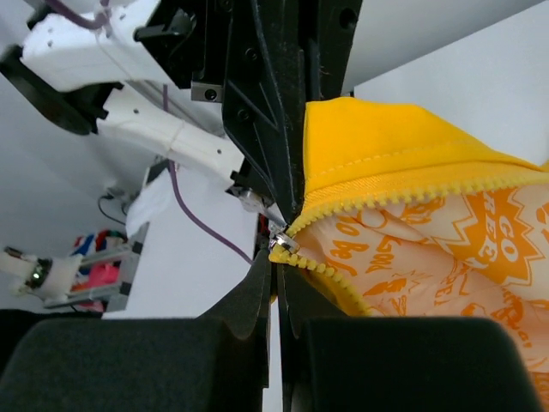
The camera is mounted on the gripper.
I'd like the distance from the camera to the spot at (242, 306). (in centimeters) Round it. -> About 9 centimetres
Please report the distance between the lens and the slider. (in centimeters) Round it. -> About 12 centimetres
